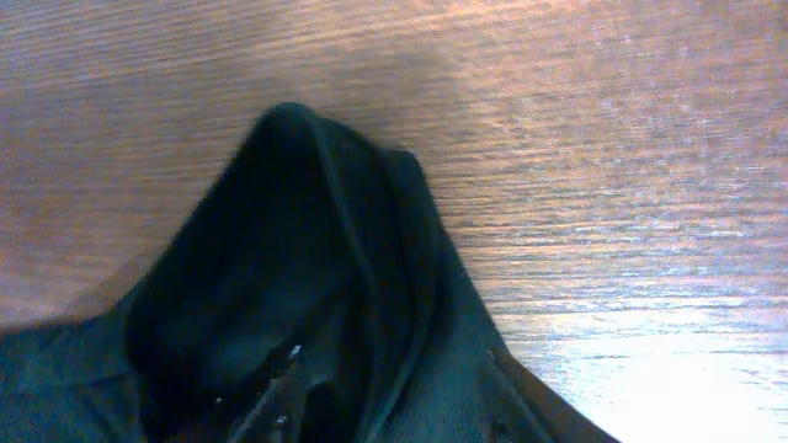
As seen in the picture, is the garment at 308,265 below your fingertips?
no
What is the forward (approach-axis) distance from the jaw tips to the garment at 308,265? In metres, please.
0.048 m
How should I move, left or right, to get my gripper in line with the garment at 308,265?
left
